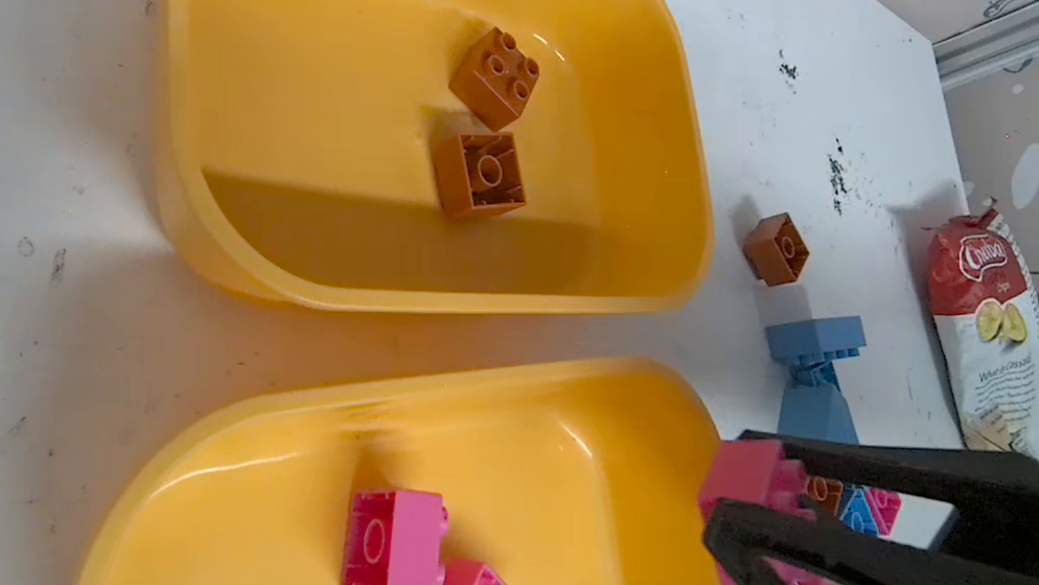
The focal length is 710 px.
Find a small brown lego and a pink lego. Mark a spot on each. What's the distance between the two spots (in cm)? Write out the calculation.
Small brown lego: pixel (495, 75), depth ≈ 32.1 cm
Pink lego: pixel (398, 520), depth ≈ 23.1 cm
Offset in the image plane ≈ 15.8 cm
Depth offset = 32.1 − 23.1 = 9.0 cm
Distance = √(offset in the image plane² + depth offset²) = √(15.8² + 9.0²) = 18.2 cm
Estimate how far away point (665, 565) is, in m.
0.302
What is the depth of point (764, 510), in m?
0.198
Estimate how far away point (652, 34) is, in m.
0.350
